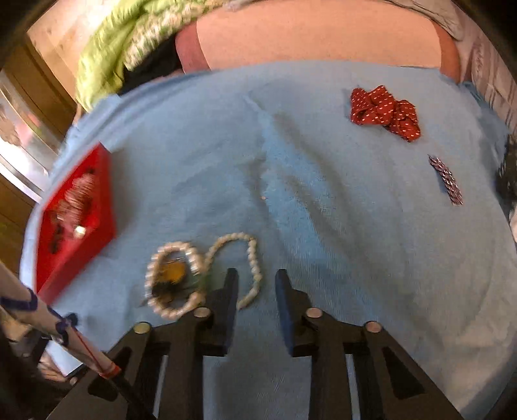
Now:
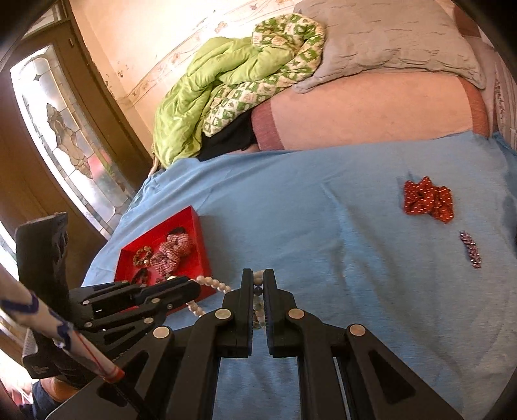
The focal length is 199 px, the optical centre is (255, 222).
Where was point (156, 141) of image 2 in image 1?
[78, 86]
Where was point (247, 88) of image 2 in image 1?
[172, 12]
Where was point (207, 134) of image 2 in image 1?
[129, 67]
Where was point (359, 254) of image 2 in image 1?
[288, 169]
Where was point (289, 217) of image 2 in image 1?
[200, 133]
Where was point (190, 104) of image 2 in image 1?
[111, 40]
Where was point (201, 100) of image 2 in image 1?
[124, 34]
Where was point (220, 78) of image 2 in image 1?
[145, 7]
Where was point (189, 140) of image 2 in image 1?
[109, 76]
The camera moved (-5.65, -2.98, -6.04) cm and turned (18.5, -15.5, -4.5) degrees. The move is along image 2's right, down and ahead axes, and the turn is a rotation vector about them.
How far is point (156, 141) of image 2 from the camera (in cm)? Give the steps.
Match in image 1: (78, 86)
Lens distortion: too large to triangulate
Depth ≈ 75.8 cm
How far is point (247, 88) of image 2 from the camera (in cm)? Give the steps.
Match in image 1: (172, 12)
Lens distortion: too large to triangulate
Depth ≈ 51.0 cm
